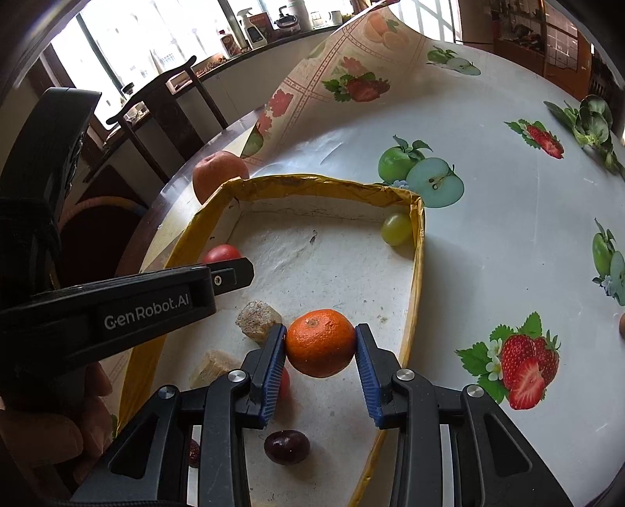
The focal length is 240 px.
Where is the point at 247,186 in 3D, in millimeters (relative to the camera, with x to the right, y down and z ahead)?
(-67, -77, 209)

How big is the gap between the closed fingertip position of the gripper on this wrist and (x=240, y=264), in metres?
0.066

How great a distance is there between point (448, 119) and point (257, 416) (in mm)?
314

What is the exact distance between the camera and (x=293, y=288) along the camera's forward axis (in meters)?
0.191

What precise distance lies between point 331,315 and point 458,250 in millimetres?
127

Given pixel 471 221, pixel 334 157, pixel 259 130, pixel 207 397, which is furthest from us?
pixel 259 130

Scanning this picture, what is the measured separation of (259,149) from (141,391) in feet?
1.023

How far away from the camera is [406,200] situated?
16.4 centimetres

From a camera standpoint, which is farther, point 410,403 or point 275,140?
point 275,140

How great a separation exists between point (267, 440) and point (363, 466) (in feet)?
0.207

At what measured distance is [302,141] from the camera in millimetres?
277

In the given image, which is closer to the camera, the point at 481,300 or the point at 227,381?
the point at 227,381

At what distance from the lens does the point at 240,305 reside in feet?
0.637

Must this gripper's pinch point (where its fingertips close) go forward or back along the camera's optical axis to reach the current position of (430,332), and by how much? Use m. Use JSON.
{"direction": "forward", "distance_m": 0.020}

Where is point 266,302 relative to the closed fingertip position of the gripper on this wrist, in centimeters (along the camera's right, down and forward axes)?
(-4.4, -0.9, 6.1)

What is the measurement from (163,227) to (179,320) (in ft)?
1.285

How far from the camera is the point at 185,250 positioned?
190 mm

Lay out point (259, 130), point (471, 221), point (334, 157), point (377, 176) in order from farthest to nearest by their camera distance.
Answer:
point (259, 130) → point (334, 157) → point (377, 176) → point (471, 221)

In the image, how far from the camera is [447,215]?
0.186m

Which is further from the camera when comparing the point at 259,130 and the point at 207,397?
the point at 259,130

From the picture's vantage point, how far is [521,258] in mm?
148

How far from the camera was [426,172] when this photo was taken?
205 millimetres

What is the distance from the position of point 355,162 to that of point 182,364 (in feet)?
0.869

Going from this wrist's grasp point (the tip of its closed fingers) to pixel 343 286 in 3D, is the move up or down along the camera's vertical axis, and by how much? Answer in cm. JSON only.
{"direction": "up", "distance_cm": 2.3}

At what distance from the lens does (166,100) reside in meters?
0.659

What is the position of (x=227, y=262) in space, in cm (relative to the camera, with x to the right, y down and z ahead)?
(-5.4, -0.3, 13.4)

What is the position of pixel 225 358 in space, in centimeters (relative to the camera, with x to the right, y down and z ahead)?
(-6.6, 6.3, 15.2)
